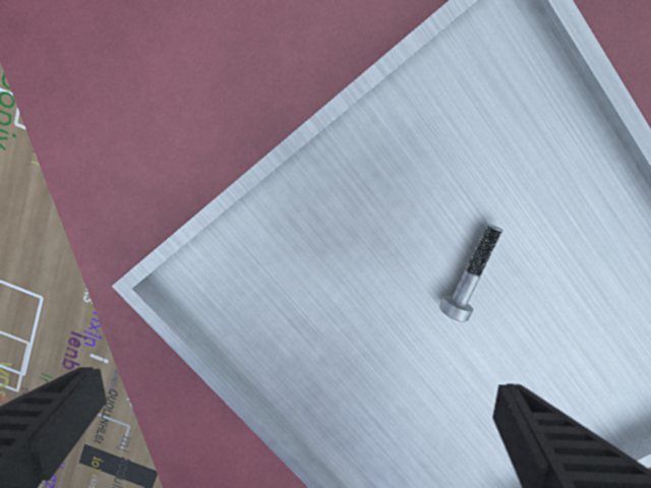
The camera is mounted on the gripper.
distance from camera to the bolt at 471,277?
Roughly 21 cm
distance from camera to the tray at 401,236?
Roughly 21 cm
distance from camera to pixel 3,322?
Roughly 25 cm
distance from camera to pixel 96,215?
Roughly 22 cm
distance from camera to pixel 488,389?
Roughly 24 cm
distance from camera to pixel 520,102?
Roughly 19 cm
